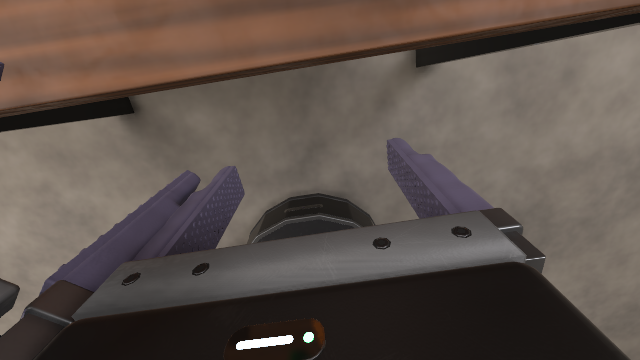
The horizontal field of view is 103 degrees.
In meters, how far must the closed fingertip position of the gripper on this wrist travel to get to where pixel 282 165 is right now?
0.86

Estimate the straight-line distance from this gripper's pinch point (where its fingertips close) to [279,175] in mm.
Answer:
878

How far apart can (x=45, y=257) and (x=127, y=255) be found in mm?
1612

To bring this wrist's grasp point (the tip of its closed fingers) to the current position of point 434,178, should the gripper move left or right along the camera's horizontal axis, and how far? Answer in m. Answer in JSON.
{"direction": "right", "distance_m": 0.057}

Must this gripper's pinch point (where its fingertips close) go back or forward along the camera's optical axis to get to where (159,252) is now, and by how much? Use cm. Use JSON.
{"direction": "back", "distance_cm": 8.4}

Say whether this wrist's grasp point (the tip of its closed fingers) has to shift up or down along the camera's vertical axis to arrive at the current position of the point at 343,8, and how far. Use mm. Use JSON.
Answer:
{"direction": "up", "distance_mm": 104}

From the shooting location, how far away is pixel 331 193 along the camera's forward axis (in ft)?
3.54

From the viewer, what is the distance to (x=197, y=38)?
0.565 ft

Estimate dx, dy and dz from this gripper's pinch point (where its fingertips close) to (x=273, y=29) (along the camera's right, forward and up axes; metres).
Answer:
(-0.026, -0.014, 0.092)

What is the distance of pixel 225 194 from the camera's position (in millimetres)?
160

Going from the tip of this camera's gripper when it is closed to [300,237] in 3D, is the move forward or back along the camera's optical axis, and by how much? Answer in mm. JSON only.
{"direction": "back", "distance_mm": 109}

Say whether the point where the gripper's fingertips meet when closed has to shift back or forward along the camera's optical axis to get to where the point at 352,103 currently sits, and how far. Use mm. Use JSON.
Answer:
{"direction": "forward", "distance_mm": 773}

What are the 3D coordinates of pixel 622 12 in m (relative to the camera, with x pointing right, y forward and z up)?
(0.234, 0.197, 0.130)

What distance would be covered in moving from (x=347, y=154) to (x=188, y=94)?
0.64m

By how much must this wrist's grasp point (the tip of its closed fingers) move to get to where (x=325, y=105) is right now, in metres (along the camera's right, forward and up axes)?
(0.026, 0.773, 0.271)

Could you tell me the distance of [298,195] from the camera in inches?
42.54

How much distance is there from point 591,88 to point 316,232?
1.16 meters

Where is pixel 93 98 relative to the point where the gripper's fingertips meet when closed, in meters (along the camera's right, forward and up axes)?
(-0.175, 0.018, 0.056)

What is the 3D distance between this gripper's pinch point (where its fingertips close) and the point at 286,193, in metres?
0.90

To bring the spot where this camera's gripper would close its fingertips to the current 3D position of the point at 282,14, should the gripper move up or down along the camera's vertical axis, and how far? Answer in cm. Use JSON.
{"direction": "up", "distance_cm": 10.1}
